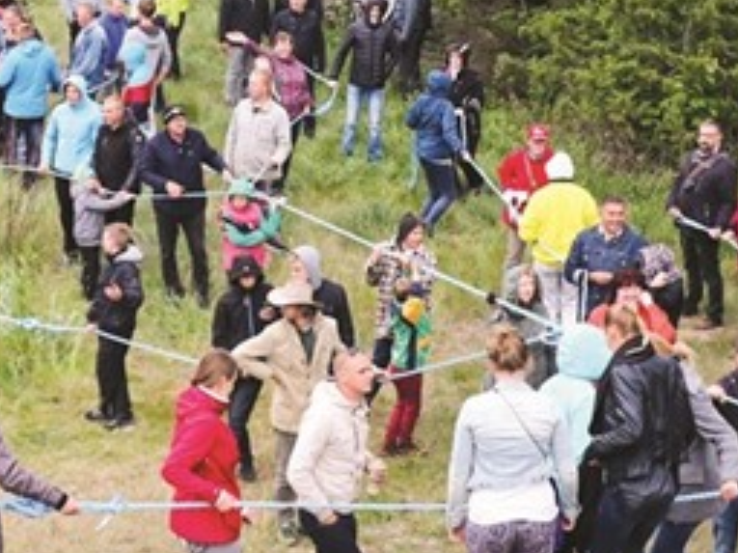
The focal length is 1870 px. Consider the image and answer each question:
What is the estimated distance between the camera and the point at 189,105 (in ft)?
68.6

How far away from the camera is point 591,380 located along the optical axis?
9.31 meters

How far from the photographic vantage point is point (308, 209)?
18.4 metres

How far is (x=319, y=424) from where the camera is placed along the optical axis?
939 cm

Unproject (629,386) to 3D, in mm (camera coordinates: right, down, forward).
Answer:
(1232, 521, 9034)

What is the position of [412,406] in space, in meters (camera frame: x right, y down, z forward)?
(0.31, 0.94, 13.62)

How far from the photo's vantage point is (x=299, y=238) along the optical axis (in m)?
17.7

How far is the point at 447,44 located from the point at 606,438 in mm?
13852

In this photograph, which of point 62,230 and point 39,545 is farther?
point 62,230

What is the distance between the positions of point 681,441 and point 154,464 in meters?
5.20

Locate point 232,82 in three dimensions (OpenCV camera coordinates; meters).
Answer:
(-1.51, -2.15, 20.65)

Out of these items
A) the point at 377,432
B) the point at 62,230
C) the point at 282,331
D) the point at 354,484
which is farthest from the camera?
the point at 62,230

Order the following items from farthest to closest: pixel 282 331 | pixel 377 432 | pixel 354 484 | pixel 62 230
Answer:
pixel 62 230
pixel 377 432
pixel 282 331
pixel 354 484

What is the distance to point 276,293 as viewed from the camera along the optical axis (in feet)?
38.1

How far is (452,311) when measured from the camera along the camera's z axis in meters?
16.8

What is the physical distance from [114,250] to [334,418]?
428 cm

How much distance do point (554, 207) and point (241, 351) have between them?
12.0 ft

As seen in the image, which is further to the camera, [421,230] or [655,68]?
[655,68]

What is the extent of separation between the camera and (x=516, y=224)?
50.1 feet

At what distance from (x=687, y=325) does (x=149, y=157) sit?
4.86 m

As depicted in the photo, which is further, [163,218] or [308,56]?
[308,56]

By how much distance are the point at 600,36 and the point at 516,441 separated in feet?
37.6
